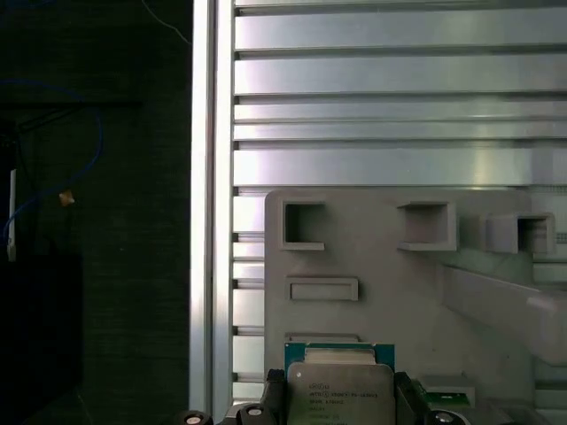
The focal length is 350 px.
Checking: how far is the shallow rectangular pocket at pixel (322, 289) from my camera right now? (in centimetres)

Roughly 28 centimetres.

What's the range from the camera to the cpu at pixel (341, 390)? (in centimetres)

About 12 centimetres.

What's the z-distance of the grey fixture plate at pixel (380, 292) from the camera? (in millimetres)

I'd say 285 millimetres.

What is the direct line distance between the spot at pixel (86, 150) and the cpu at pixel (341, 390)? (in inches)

Just about 51 inches.

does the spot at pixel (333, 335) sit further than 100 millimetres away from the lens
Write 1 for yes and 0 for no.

1

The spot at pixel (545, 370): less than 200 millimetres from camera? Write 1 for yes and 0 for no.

0

